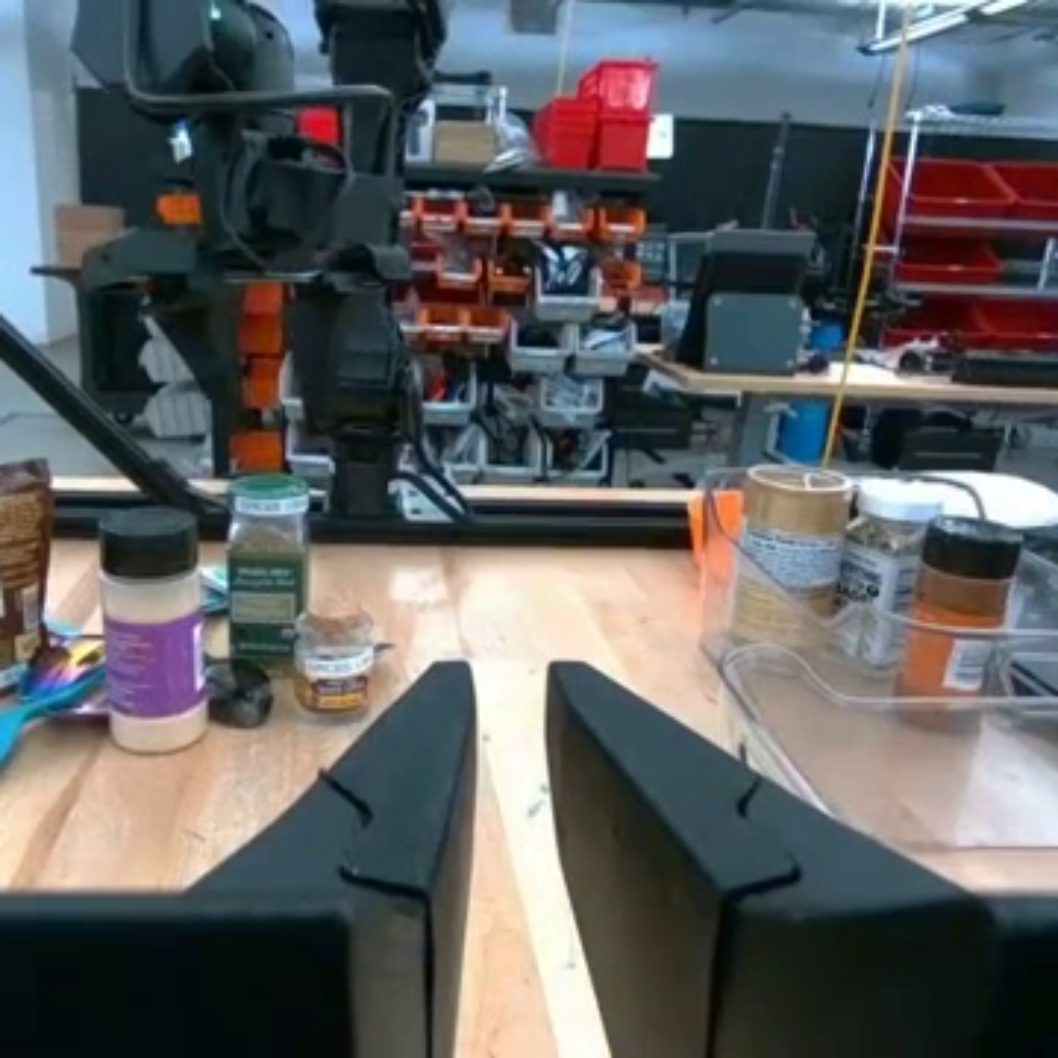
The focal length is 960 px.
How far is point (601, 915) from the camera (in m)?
0.084
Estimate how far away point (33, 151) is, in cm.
436.3
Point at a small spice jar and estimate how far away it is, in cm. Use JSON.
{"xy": [971, 553], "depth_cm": 47.4}
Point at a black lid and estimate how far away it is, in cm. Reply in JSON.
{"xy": [148, 533], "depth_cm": 42.2}
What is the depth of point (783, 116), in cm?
457.4
